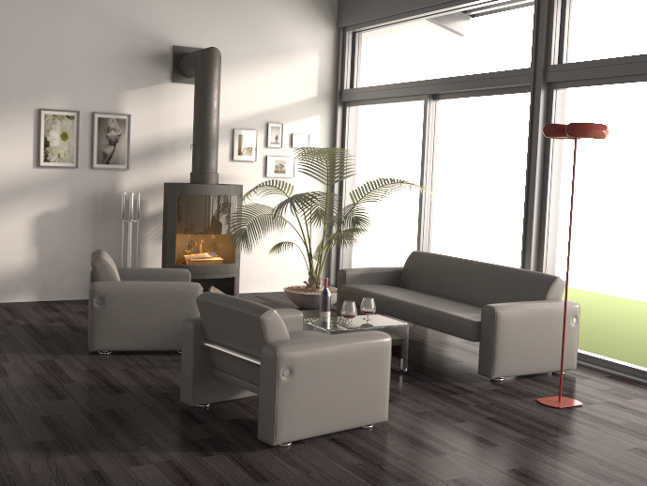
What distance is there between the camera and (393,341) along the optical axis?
602 cm

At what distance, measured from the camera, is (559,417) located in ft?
17.0

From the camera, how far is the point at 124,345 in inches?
241

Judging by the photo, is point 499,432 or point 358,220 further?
point 358,220

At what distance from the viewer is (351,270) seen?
7.57 m

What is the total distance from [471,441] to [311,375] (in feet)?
3.22

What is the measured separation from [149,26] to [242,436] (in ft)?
17.6

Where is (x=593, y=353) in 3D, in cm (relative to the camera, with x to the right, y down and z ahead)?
(223, 91, 710)

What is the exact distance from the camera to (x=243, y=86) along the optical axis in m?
9.11

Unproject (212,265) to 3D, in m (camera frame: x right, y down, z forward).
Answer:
(-1.12, 0.22, 8.34)

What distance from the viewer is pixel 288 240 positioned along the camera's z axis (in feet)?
31.5

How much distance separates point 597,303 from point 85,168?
236 inches

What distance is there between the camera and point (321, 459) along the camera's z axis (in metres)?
4.20

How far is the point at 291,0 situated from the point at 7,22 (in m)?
3.14

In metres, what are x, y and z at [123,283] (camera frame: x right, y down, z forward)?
(-1.49, 0.30, 6.10)

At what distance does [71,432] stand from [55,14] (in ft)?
16.6

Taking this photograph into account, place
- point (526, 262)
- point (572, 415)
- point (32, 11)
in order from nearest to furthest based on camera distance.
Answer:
point (572, 415) < point (526, 262) < point (32, 11)

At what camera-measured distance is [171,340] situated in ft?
20.4

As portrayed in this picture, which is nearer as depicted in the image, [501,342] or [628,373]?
[501,342]

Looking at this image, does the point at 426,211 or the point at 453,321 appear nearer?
the point at 453,321

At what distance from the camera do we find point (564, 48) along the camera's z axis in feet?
22.7

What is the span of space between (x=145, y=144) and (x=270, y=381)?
4.96 metres

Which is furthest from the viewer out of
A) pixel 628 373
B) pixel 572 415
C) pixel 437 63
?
pixel 437 63
